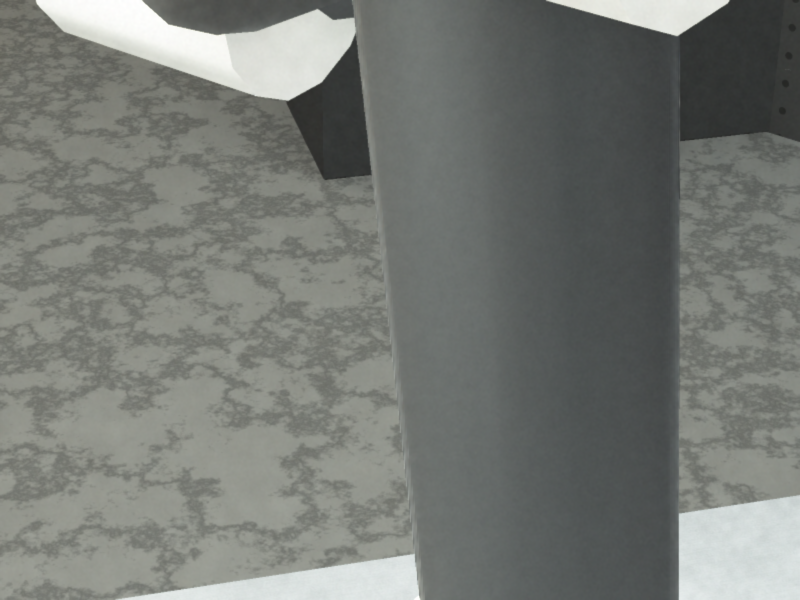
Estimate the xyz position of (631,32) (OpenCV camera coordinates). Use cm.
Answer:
(3.7, -4.3, 32.1)

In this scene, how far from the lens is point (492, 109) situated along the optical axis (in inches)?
12.72

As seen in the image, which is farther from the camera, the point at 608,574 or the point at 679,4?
the point at 608,574

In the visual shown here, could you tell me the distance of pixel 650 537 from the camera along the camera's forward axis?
1.297ft

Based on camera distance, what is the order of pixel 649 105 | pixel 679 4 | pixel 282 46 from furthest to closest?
1. pixel 282 46
2. pixel 649 105
3. pixel 679 4

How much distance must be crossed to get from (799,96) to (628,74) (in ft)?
9.124

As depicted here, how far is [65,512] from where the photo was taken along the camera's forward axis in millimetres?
2241

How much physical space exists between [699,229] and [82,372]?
2.959ft

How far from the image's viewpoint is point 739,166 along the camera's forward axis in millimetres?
2994

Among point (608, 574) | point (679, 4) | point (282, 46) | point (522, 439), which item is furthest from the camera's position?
point (282, 46)

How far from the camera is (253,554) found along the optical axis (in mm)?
2179

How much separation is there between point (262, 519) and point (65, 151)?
0.976 m

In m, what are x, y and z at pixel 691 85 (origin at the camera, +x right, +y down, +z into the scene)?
(0.438, -0.323, 3.016)

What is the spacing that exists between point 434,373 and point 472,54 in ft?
0.236

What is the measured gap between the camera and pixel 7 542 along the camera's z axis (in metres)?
2.193

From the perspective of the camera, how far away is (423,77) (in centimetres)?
32.5

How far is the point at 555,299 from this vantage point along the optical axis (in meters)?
0.347

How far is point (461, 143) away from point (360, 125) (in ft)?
8.497

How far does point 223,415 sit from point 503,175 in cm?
209.8

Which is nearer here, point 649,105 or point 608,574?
point 649,105

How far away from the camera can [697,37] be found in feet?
9.767

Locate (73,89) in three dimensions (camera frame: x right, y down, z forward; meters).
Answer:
(-0.522, -0.336, 3.206)

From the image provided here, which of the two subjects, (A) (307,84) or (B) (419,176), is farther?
(A) (307,84)
